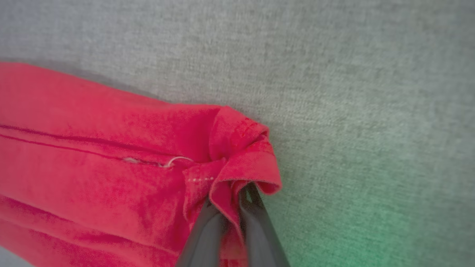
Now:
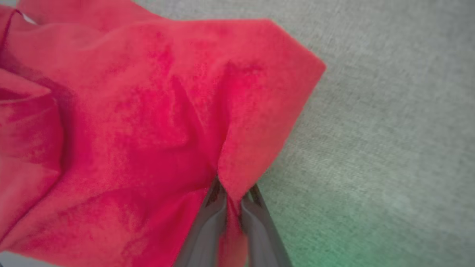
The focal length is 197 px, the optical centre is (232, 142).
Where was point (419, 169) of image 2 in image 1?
[227, 67]
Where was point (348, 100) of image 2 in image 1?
[154, 22]
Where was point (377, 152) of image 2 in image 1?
[188, 65]
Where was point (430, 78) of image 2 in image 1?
out of view
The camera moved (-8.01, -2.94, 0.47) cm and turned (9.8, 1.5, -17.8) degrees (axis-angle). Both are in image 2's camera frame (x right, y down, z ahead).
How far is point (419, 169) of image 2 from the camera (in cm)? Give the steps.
Match in image 1: (227, 67)
Lens distortion: too large to triangulate
Depth: about 8.5 cm
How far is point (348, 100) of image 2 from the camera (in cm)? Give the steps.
Match in image 1: (154, 22)
Lens distortion: small
Without the rotation = (154, 22) rotated by (-9.8, -1.5, 17.8) degrees = (188, 46)
Parallax in x = 188 - 348 = -160 px
Pixels from centre = 188 - 232 = -44 px
Depth = (focal length * move right - pixels from centre * move ahead) / parallax = (197 * (-8.01) - (-44) * 0.47) / (-160) = (-1577.97 - (-20.68)) / (-160) = -1557.29 / (-160) = 9.7 cm
